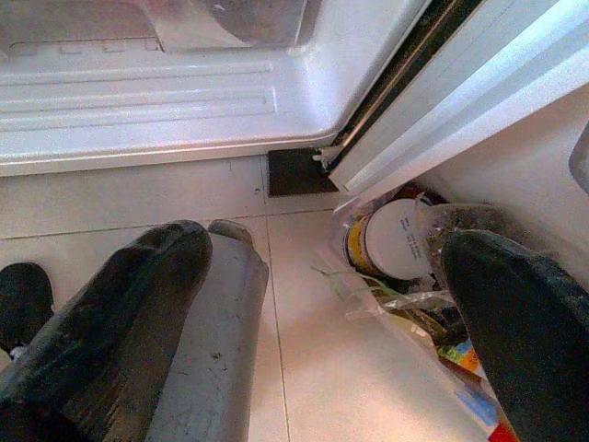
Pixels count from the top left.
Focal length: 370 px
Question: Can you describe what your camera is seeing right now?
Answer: I'm looking down past two dark gripper fingers at a pale tiled floor, with the lower part of an open white appliance that looks like a fridge at the top and a container holding a white-lidded tub and plastic packaging on the right.

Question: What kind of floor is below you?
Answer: A light tiled floor

Question: how far is the point at x=55, y=142 from the point at x=86, y=145 in real life
Answer: 0.038 meters

Question: How far are the point at x=360, y=181 and the point at x=488, y=118 from each other?
Answer: 0.214 meters

Question: If you measured straight from the floor tiles seen at x=350, y=369 to the point at x=181, y=417 with a ruler, what would you get?
Answer: 0.536 meters

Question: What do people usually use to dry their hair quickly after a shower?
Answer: A hair dryer

Question: how far is the point at x=549, y=53 from the point at x=500, y=381 in real life
Answer: 0.113 meters

